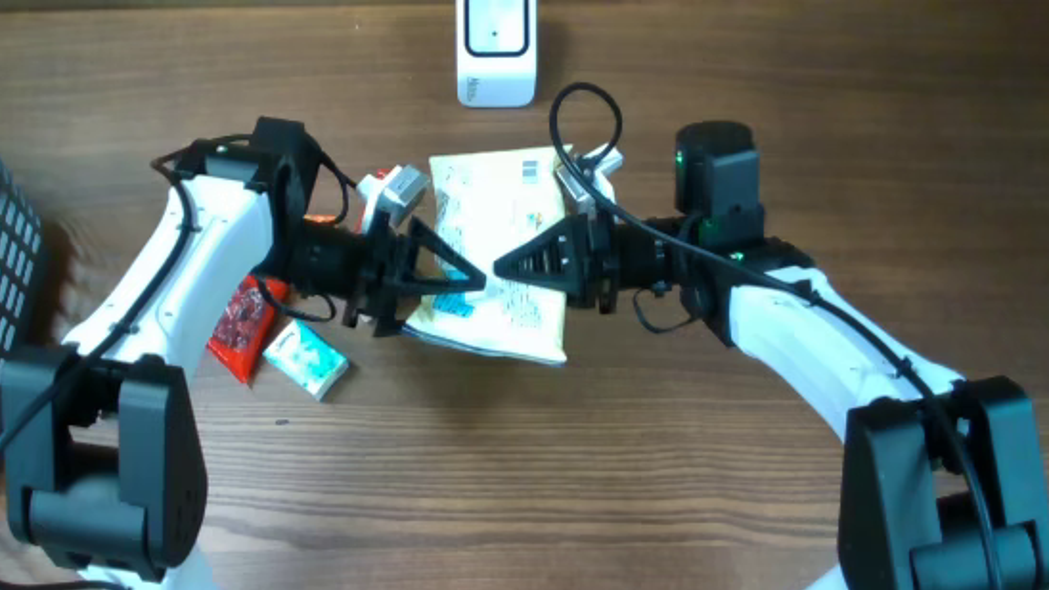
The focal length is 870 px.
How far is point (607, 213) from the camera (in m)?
0.700
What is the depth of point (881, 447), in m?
0.447
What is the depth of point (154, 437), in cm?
45.5
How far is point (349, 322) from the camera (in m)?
0.739
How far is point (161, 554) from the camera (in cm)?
47.7
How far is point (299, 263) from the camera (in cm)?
68.4
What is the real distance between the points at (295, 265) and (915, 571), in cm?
46.8
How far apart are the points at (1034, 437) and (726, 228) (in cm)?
28.0
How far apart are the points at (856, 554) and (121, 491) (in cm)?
40.4
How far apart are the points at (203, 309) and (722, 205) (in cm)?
39.1
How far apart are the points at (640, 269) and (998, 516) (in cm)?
32.5
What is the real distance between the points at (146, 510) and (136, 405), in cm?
6.4
